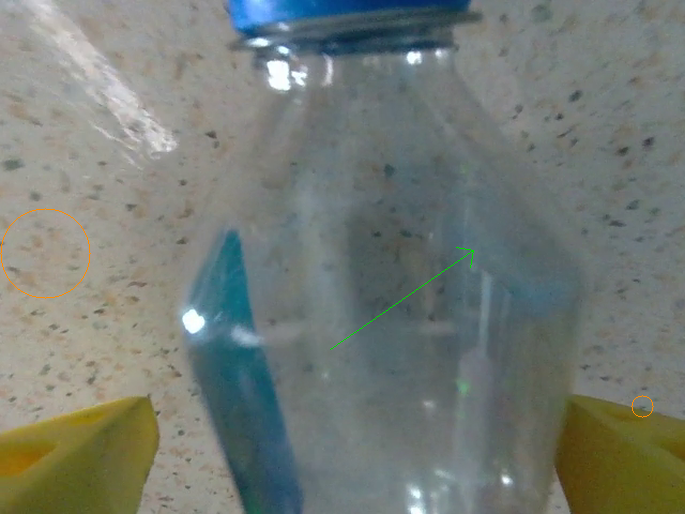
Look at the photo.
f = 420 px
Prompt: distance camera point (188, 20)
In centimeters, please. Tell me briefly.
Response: Close to 7.5 cm.

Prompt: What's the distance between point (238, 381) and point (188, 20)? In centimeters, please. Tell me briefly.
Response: About 8.6 cm.

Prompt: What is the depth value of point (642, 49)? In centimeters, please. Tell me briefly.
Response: About 8.0 cm from the camera.

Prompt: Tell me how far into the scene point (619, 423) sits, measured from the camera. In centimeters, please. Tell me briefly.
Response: 7.4 cm or so.

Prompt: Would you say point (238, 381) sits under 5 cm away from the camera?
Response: no

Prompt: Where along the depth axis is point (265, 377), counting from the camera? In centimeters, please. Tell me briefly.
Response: 11.4 cm.

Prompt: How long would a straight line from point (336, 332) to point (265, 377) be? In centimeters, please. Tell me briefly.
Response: roughly 2.4 cm

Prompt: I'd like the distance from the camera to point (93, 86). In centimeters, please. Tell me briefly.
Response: Somewhere near 7.9 cm.

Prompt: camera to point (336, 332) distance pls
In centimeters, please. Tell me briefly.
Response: Close to 10.9 cm.

